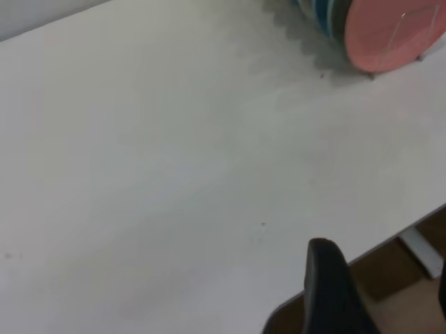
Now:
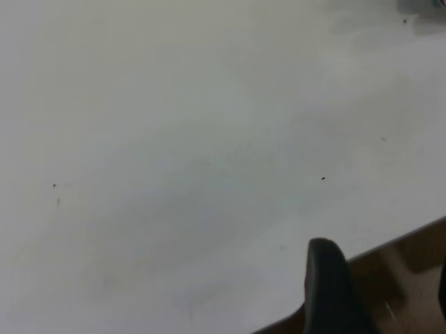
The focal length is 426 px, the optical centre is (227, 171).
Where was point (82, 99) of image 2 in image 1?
[27, 167]
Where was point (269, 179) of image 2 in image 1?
[211, 229]
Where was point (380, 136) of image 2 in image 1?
[307, 181]
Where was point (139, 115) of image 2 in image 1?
[83, 178]
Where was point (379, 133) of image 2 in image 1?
[306, 179]
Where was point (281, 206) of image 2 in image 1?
[223, 253]
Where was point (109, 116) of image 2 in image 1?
[54, 182]
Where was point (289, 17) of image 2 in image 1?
[220, 79]
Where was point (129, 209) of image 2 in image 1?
[78, 271]
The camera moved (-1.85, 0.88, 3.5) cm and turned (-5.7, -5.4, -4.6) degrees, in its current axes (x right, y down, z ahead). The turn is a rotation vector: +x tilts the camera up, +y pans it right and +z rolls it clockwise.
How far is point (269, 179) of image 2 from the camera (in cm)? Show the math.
Match in image 1: (211, 229)
Lens distortion: small
Without the rotation = (211, 229) rotated by (5.7, 5.4, 4.6) degrees = (248, 186)
Disparity in x = 248 - 269 = -21 px
Pixels from centre = 248 - 227 = 21 px
Depth = (focal length · move right - pixels from centre · move ahead) / disparity = (426 · (-1.85) - 21 · 3.5) / (-21) = (-788.1 - 73.5) / (-21) = -861.6 / (-21) = 41.0 cm
